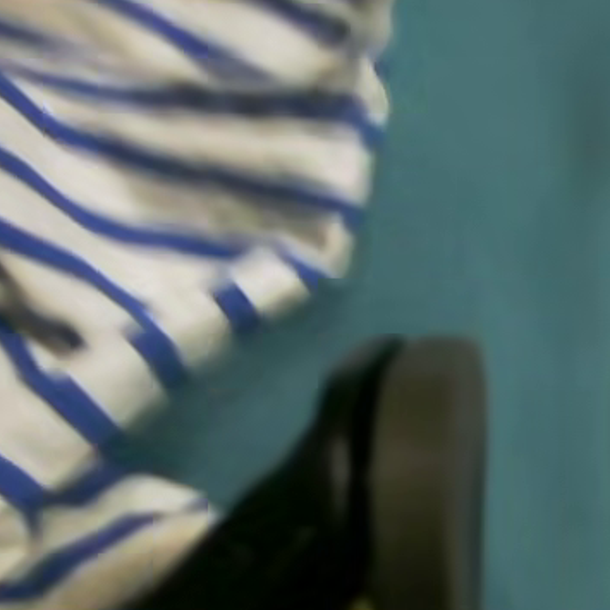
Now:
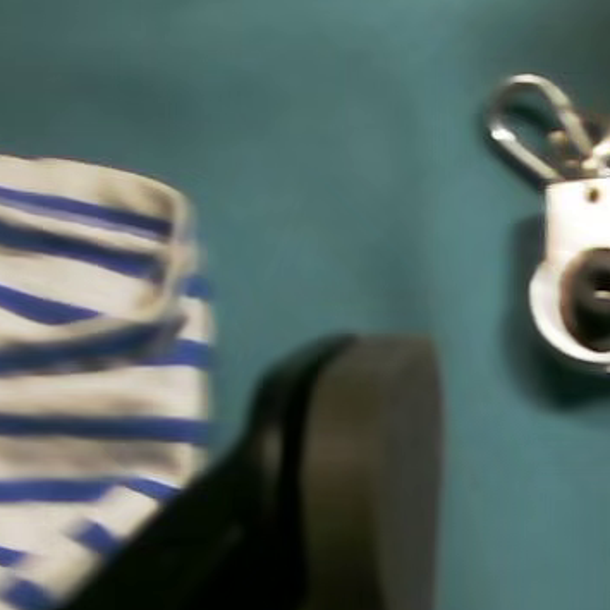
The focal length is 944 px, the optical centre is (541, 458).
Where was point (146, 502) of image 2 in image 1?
[286, 281]
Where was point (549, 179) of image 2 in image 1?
out of view
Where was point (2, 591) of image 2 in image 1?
[129, 335]
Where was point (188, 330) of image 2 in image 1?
[359, 106]
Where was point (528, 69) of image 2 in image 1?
out of view
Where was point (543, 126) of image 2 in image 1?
out of view
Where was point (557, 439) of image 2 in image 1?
out of view
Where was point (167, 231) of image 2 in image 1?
out of view
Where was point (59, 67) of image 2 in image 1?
out of view
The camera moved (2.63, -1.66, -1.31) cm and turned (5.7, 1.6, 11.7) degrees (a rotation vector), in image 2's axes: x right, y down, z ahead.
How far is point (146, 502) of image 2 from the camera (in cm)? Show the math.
Match in image 1: (286, 281)
Lens distortion: small
With the camera's turn undone = (286, 281) rotated by (-5.7, -1.6, -11.7) degrees = (239, 433)
Shift in x = 239 - 146 = 93 px
Pixels from centre = 239 - 541 = -302 px
Depth = (focal length * move right - pixels from centre * move ahead) / shift = (944 * 2.63 - (-302) * (-1.31)) / 93 = (2482.72 - 395.62) / 93 = 2087.1 / 93 = 22.4 cm
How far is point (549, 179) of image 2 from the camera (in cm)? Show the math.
Match in image 1: out of view, so can't triangulate
Depth ≈ 23.0 cm
